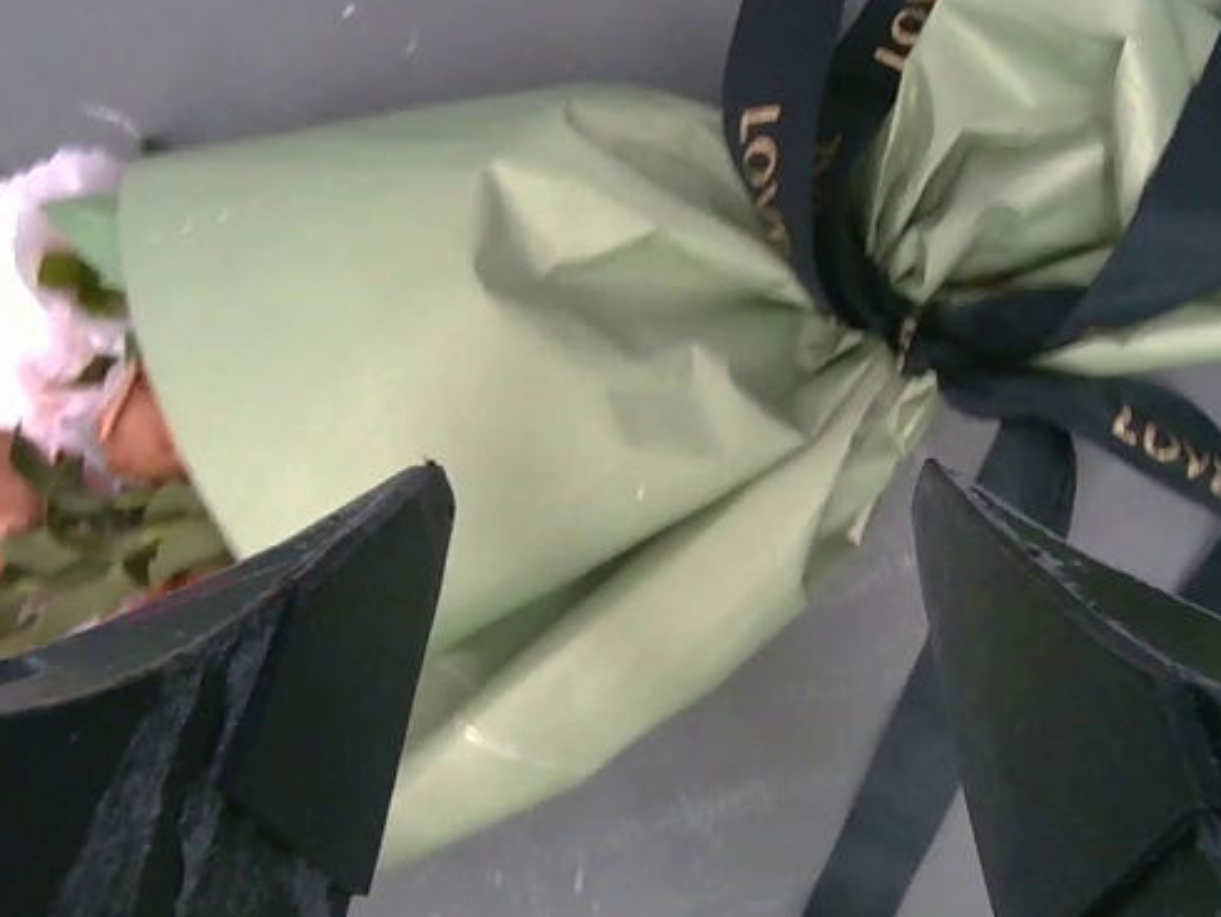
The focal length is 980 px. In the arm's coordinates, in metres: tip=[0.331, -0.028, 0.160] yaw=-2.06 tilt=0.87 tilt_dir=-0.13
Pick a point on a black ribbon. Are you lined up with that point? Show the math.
Black ribbon: at (813, 85)
Going straight down, the gripper lands at: (828, 413)
Error right in the picture ~ -0.003 m
Error up in the picture ~ 0.076 m
Picture right, in the arm's axes = (cos(yaw), sin(yaw)) = (cos(-2.06), sin(-2.06)) = (-0.470, -0.883)
Picture up, in the arm's axes = (-sin(yaw), cos(yaw)) = (0.883, -0.470)
Move = error right * picture right + error up * picture up = -0.003 * (-0.470, -0.883) + 0.076 * (0.883, -0.470) = (0.069, -0.033) m
Goal = tip + move = (0.331, -0.028) + (0.069, -0.033) = (0.400, -0.061) m
Length of the move = sqrt(0.069**2 + (-0.033)**2) = 0.076 m
Lined up (within 0.02 m)? 0.076 >= 0.02, so no
